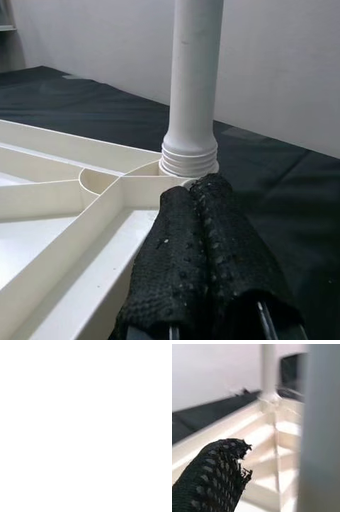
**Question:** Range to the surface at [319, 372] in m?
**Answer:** About 0.091 m

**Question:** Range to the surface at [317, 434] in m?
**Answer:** About 0.094 m

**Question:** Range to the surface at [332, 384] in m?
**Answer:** About 0.089 m

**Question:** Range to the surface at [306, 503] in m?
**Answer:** About 0.104 m

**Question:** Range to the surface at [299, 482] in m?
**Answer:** About 0.105 m

